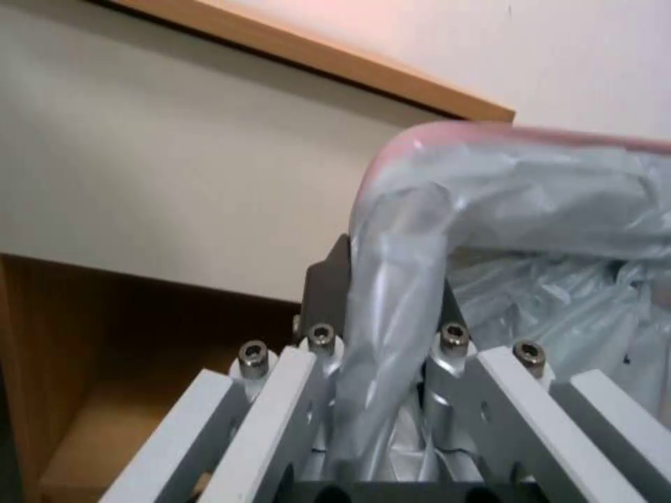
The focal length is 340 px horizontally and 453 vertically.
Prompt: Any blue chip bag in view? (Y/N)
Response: N

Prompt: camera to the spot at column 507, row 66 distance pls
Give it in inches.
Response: 23 inches

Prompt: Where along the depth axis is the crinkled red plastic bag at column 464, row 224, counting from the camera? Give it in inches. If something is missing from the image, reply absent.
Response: absent

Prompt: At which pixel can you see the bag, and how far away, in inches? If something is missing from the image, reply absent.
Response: column 524, row 210, 4 inches

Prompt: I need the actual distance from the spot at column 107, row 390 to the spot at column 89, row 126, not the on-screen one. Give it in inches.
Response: 13 inches

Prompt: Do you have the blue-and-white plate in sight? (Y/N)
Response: N

